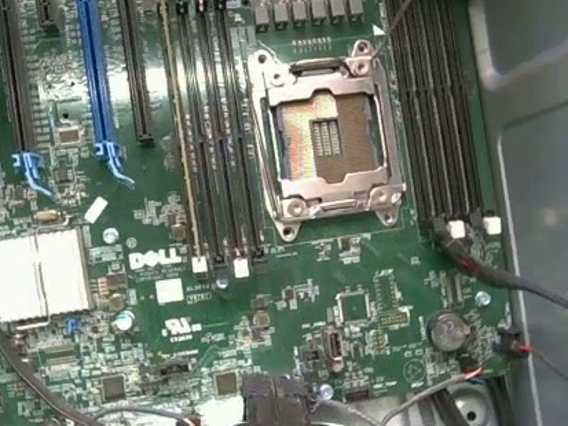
Which has the larger distance to the camera, pixel (567, 301) or the green motherboard at (219, 305)? -> Comparing the green motherboard at (219, 305) and pixel (567, 301), the more distant object is the green motherboard at (219, 305).
Please estimate how far pixel (200, 98) lies from the open processor socket at (325, 133). A rough figure will do. -> Pixel (200, 98) and the open processor socket at (325, 133) are 7 centimetres apart.
From the camera, how far is pixel (297, 91)? A rough figure will do. -> The depth of pixel (297, 91) is 29 centimetres.
i need the depth for the open processor socket at (325, 133)
A rough figure will do. -> The open processor socket at (325, 133) is at a depth of 30 centimetres.
Pixel (200, 98) — depth? A rough figure will do. -> The estimated depth of pixel (200, 98) from the camera is 29 centimetres.
